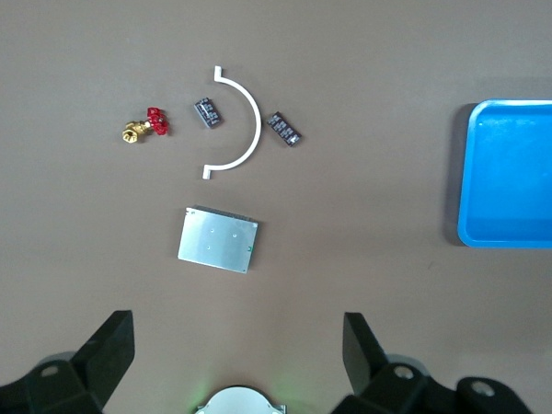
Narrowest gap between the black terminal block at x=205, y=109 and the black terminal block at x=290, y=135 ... 8.1 centimetres
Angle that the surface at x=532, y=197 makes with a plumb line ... 90°
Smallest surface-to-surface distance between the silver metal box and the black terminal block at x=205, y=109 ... 14.0 centimetres
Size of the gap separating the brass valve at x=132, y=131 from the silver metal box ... 14.8 centimetres
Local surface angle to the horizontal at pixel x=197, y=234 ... 0°
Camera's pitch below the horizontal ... 79°
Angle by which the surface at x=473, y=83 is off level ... 0°
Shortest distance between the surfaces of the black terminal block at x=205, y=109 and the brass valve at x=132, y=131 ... 8.5 centimetres
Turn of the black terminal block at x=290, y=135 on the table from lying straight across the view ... 45°
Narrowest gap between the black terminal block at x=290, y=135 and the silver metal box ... 14.6 centimetres
